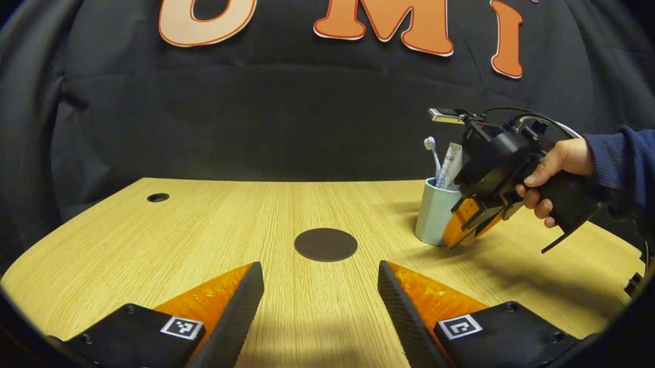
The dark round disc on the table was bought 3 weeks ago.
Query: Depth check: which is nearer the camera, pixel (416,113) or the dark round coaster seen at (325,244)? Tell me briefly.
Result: The dark round coaster seen at (325,244), I think.
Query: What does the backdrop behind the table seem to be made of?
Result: It seems to be made of dark fabric.
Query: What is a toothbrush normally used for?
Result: It is normally used for cleaning teeth.
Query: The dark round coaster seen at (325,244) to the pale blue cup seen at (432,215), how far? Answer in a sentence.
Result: The distance is about 17.9cm.
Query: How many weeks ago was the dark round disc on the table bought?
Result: The dark round disc was bought 3 weeks ago.
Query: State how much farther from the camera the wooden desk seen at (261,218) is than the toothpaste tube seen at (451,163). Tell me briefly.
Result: 10.2cm.
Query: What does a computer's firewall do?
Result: A firewall monitors network traffic and blocks connections that aren't allowed.
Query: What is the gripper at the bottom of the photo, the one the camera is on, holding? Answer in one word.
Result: Nothing
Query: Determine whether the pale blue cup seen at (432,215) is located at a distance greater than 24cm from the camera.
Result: Yes
